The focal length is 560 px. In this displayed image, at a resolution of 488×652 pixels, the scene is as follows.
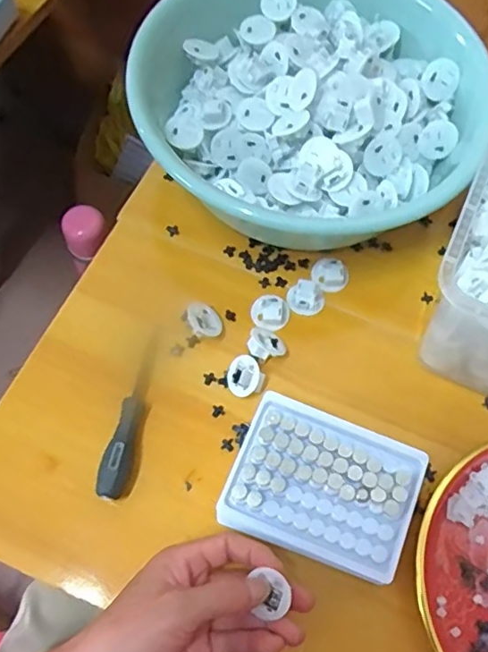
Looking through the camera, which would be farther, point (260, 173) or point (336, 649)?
point (260, 173)

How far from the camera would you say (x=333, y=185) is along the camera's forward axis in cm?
46.0

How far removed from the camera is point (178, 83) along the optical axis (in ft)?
1.641

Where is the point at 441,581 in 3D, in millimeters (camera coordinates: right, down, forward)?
(145, 187, 388)

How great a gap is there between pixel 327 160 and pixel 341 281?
99 mm

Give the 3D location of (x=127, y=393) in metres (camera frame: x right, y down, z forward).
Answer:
(-0.091, 0.054, 0.433)

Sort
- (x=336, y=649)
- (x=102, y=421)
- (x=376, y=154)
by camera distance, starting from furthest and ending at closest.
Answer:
(x=376, y=154) > (x=102, y=421) > (x=336, y=649)

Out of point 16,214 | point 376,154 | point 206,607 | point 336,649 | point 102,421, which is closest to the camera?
point 206,607

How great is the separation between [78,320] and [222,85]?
9.38 inches

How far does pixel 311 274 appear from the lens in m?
0.492

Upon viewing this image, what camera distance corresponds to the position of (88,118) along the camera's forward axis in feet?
3.012

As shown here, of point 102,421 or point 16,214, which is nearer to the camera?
point 102,421

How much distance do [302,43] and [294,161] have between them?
3.97 inches

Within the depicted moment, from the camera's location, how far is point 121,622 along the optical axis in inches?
12.12

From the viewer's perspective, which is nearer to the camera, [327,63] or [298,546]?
[298,546]

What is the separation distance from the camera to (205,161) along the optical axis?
49.5 centimetres

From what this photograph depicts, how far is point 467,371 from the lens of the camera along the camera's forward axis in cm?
43.5

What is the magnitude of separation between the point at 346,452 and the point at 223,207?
23.3 centimetres

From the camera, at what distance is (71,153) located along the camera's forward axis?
3.165 ft

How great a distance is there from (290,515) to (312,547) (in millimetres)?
27

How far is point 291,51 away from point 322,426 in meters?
0.314

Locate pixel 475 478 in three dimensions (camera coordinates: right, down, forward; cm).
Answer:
(17.7, 11.7, 41.4)

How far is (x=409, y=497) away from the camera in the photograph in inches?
15.07
